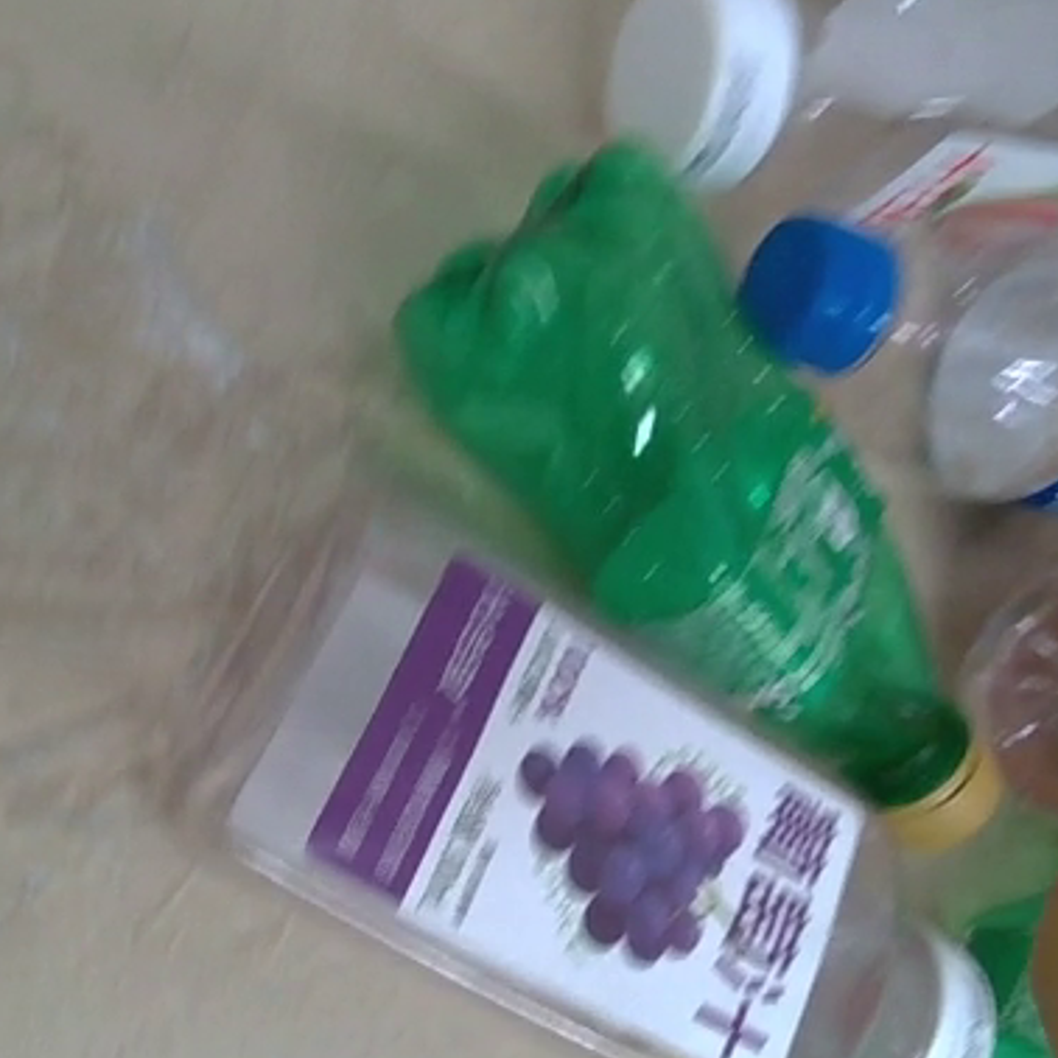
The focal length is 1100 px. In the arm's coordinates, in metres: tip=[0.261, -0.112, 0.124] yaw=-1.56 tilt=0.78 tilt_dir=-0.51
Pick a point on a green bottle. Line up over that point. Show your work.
Green bottle: pixel (580, 351)
Going straight down, the gripper lands at: (268, 856)
Error right in the image ≈ 0.048 m
Error up in the image ≈ 0.081 m
Image right, in the arm's axes = (cos(yaw), sin(yaw)) = (cos(-1.56), sin(-1.56)) = (0.011, -1.000)
Image up, in the arm's axes = (-sin(yaw), cos(yaw)) = (1.000, 0.011)
Move = error right × image right + error up × image up = 0.048 × (0.011, -1.000) + 0.081 × (1.000, 0.011) = (0.082, -0.047) m
Target = tip + move = (0.261, -0.112) + (0.082, -0.047) = (0.343, -0.159) m
Distance to move = √(0.082² + (-0.047)²) = 0.095 m
Lined up to begin with (within 0.02 m)? 0.095 ≥ 0.02, so no
